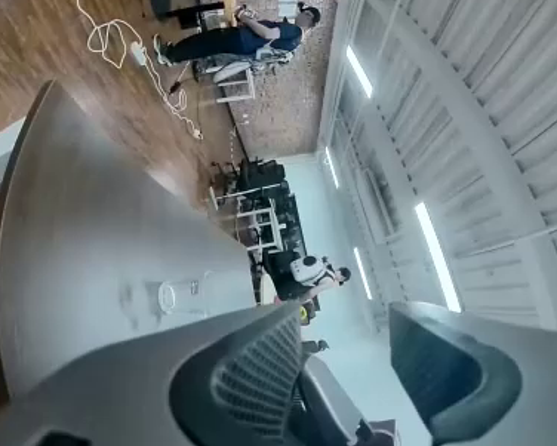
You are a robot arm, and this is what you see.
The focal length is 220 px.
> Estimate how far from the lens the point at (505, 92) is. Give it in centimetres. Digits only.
113.2
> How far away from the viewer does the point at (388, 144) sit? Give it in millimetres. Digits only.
3514
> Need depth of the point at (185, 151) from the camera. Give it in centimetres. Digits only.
278.0
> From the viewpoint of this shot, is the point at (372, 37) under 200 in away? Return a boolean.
true
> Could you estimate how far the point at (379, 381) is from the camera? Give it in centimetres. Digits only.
292.2
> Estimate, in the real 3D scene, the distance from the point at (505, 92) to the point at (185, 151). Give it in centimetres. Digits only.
362.5
